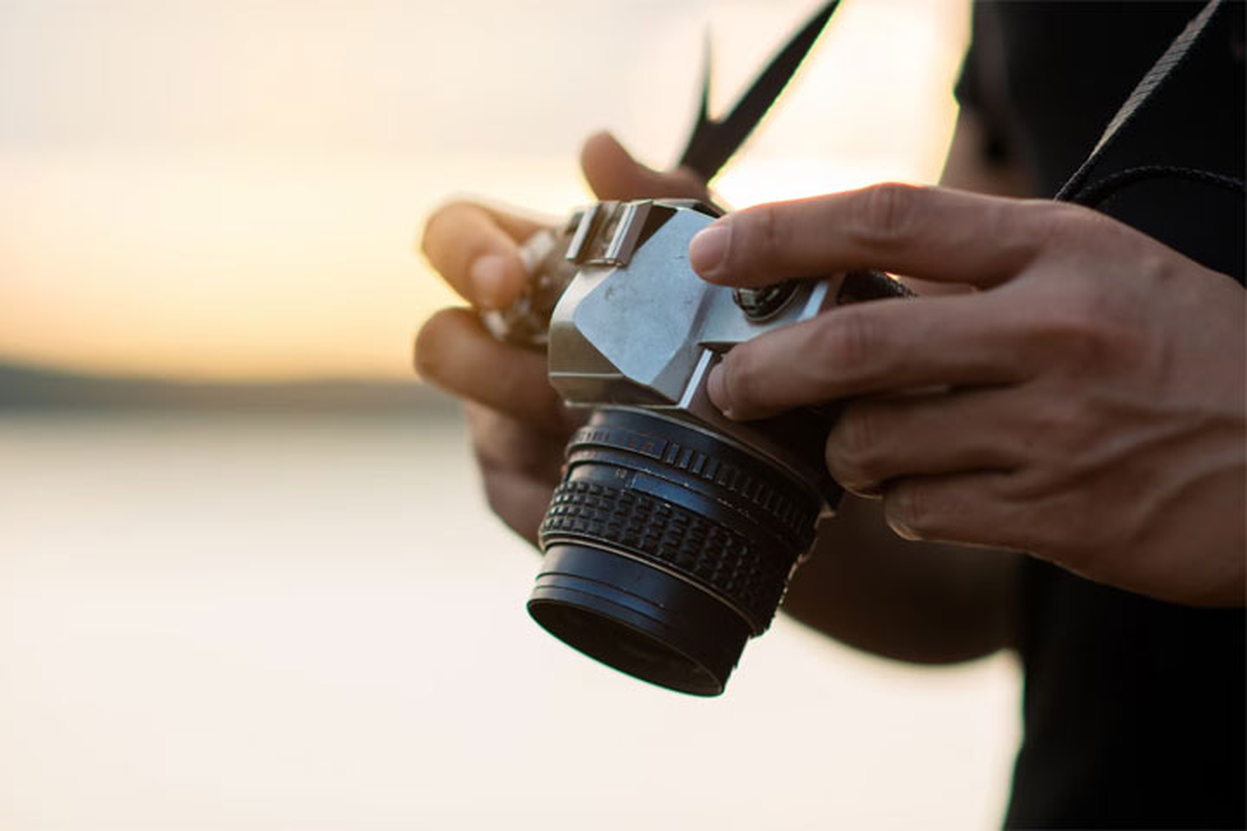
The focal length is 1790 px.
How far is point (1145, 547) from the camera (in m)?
0.34
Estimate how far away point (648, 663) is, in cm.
39.6
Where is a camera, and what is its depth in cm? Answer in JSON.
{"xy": [660, 445], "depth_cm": 38.1}
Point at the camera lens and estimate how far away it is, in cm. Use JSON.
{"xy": [667, 547], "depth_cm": 37.8}
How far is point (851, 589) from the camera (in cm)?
49.1
